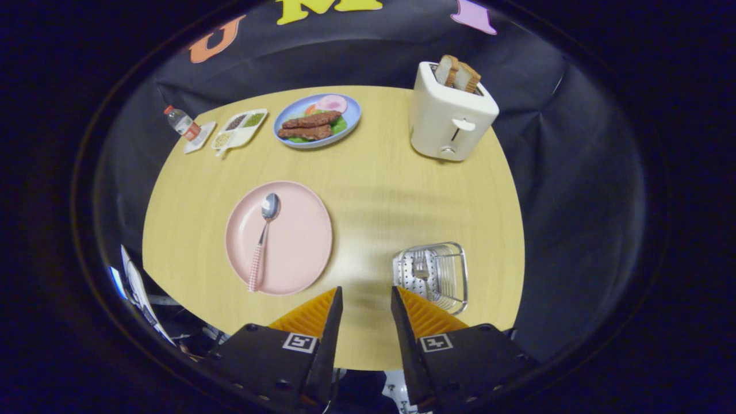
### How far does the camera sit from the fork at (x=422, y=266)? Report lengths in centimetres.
27 cm or so.

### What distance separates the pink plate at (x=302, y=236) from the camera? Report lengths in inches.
Somewhere near 11 in.

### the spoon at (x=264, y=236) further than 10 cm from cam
Yes

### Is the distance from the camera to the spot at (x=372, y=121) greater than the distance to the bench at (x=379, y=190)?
Yes

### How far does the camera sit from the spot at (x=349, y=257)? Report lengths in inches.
I'd say 11 in.

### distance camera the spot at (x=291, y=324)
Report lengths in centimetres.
About 8 cm.

